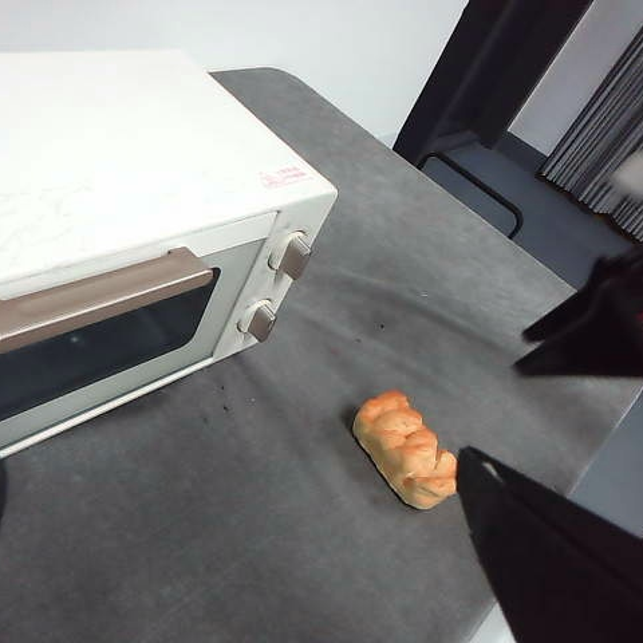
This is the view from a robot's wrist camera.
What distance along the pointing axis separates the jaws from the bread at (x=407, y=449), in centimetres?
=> 33.9 cm.
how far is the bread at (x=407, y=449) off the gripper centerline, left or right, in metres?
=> Right by 0.146 m.
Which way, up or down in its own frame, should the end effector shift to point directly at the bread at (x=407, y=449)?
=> Down.
